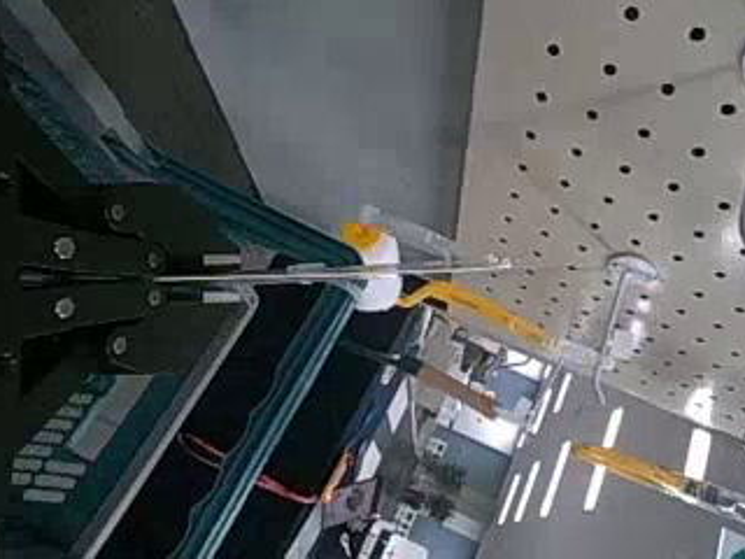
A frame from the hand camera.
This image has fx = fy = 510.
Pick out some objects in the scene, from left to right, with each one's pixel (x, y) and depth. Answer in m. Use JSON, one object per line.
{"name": "red cable", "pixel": [187, 441], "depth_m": 1.492}
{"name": "yellow handled tool", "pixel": [448, 292], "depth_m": 0.347}
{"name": "white metal hook", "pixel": [629, 266], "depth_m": 0.356}
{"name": "yellow handled tool", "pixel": [641, 471], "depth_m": 0.447}

